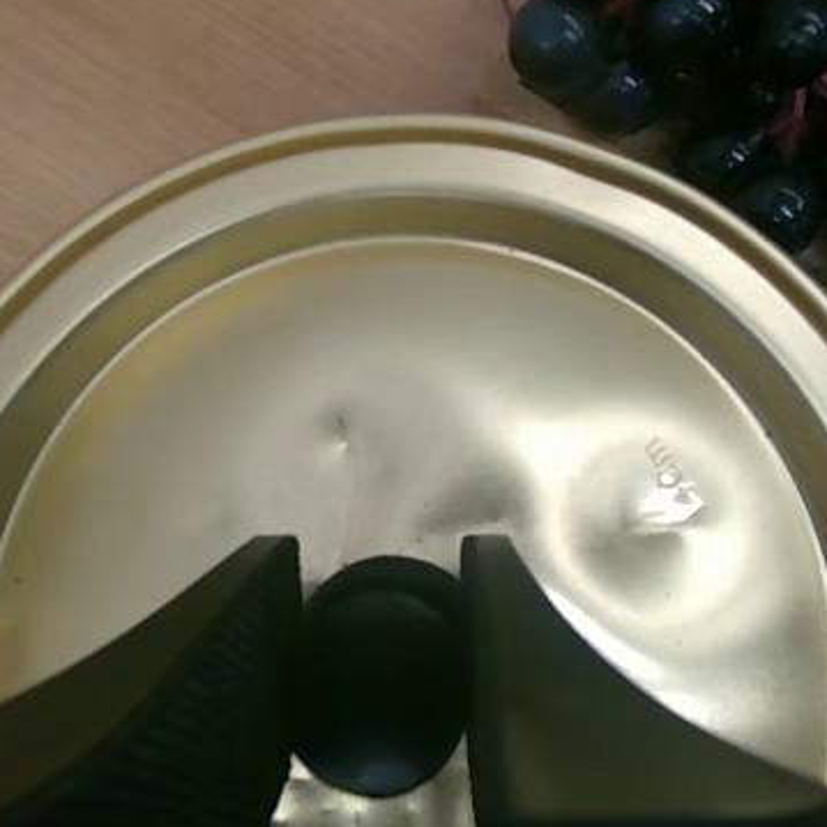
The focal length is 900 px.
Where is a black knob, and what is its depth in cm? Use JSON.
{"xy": [381, 685], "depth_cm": 11.3}
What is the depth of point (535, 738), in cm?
6.7
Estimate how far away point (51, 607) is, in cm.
13.9
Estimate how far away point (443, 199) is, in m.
0.143
